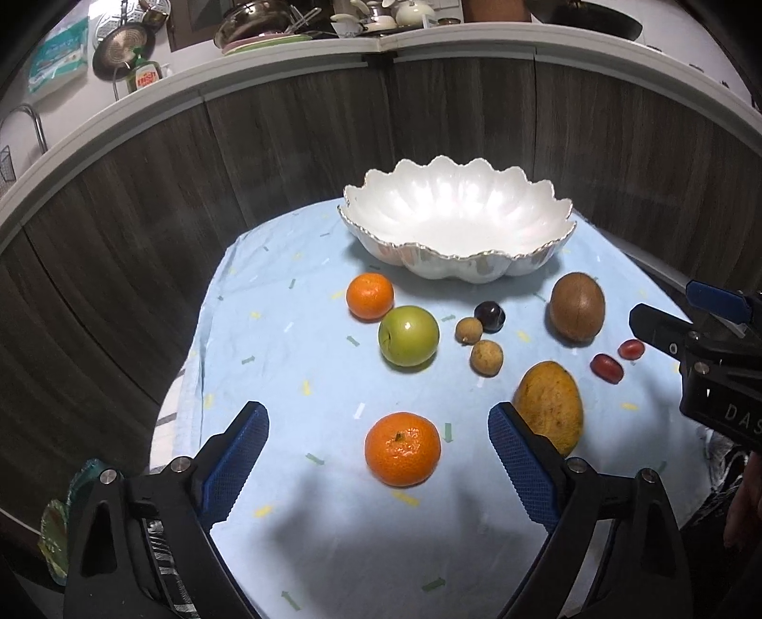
Query: If the green apple's image x-coordinate (increasing rightward) were mistakenly reported using the kiwi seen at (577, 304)'s, would the value be too small or too large?
Options: too large | too small
Result: too large
Query: Is the kiwi most distant from the right or left edge of the photo?
Options: left | right
Result: left
